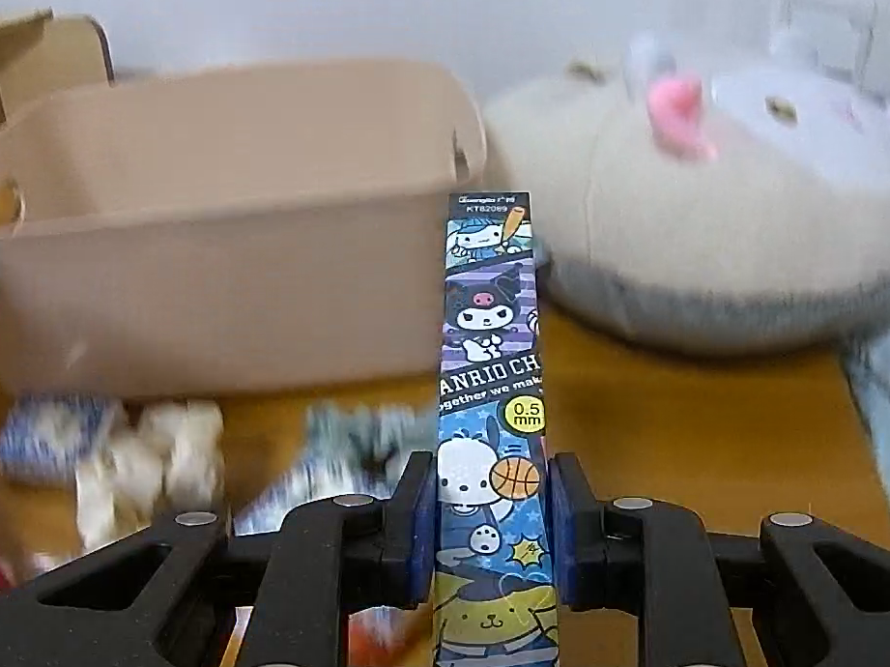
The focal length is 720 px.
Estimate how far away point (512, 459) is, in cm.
13.4
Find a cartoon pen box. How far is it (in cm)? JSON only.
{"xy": [495, 599], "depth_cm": 11.6}
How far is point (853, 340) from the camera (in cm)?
42.0
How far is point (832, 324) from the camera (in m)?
0.35
